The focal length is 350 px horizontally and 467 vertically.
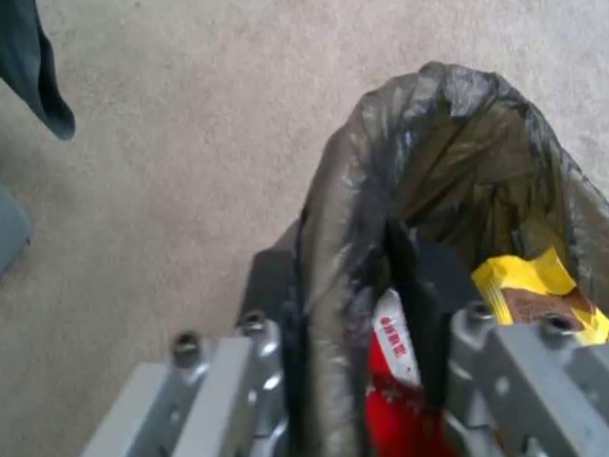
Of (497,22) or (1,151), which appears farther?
(497,22)

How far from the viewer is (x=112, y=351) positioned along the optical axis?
38.0cm

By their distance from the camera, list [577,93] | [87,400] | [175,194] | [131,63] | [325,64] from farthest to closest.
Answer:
1. [577,93]
2. [325,64]
3. [131,63]
4. [175,194]
5. [87,400]

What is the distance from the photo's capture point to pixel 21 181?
43.4 centimetres

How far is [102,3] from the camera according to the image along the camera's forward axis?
0.566m

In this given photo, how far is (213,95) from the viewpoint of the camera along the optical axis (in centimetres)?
52.9

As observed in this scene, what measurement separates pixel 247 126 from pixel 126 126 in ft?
0.534

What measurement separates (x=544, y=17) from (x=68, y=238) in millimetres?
966

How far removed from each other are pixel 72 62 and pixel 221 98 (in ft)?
0.696

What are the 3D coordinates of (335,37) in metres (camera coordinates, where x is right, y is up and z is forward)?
(0.056, 0.256, 0.625)

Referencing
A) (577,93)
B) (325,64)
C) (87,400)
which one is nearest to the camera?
(87,400)

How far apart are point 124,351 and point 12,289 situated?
13.5 centimetres

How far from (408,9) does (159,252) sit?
1.915 ft

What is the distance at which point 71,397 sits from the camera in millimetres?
359

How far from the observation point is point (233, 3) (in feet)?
2.020

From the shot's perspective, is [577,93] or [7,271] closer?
[7,271]

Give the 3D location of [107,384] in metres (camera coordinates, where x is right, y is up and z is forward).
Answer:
(-0.204, -0.121, 0.368)

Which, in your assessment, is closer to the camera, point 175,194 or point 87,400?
point 87,400

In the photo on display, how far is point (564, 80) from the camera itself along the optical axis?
0.691m

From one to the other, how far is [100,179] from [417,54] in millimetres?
543

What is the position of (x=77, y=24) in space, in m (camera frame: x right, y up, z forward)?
(-0.342, 0.231, 0.541)

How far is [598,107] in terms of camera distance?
0.676 metres

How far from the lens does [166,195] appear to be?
0.456m
